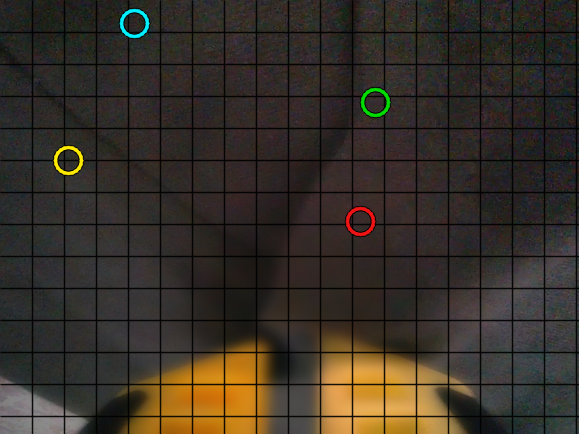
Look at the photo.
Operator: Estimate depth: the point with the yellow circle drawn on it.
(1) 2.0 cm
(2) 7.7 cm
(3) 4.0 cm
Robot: 2
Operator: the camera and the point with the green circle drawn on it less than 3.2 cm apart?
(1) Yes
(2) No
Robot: 2
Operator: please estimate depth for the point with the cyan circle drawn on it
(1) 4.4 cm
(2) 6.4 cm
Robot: 2
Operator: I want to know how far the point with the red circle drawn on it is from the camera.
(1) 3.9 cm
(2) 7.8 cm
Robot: 2
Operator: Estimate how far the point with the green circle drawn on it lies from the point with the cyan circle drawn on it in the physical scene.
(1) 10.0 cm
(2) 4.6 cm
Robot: 2
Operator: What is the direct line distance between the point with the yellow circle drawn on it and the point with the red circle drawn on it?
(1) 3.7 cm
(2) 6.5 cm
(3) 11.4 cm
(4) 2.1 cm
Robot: 2
